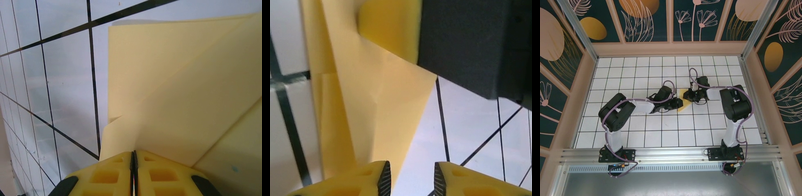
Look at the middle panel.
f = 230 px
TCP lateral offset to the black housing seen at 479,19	2.4 cm to the right.
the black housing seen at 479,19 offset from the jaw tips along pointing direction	1.5 cm.
